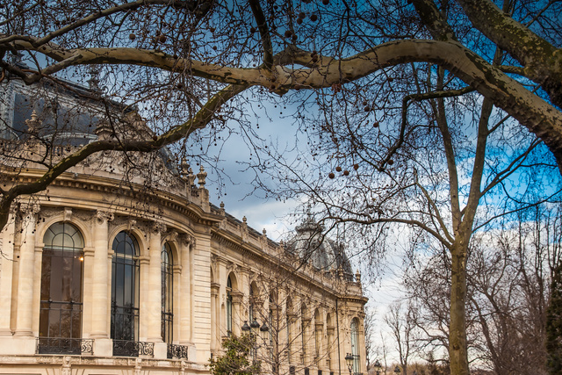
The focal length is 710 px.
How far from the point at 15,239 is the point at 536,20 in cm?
2610

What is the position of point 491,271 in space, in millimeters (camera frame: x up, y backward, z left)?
(-3437, -30007, -8556)

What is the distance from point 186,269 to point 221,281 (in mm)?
6177

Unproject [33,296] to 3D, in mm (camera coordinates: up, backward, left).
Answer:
(-5229, -33382, 11842)

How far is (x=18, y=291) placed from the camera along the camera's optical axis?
32.9 m

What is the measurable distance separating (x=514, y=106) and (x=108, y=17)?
5.20 m

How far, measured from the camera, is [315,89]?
9230 millimetres

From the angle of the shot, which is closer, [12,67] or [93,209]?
[12,67]

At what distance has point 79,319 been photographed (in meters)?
34.7

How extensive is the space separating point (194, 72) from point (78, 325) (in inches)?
1128

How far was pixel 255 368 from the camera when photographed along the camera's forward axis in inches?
1220

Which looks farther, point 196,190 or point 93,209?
point 196,190

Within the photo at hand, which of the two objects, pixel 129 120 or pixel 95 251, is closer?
pixel 129 120

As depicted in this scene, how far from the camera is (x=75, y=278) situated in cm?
3488

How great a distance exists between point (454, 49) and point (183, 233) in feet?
107

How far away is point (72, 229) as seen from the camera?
116 ft

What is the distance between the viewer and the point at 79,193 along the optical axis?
3483cm

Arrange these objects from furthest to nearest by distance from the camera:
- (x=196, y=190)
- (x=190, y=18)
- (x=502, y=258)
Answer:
(x=196, y=190) > (x=502, y=258) > (x=190, y=18)

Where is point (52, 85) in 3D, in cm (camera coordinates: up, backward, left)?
(142, -969, 319)

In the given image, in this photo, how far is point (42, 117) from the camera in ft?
33.8

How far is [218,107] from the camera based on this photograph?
8789mm

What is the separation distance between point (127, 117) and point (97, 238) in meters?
25.9

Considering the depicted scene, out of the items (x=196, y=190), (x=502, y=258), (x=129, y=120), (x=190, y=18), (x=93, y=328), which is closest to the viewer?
(x=190, y=18)
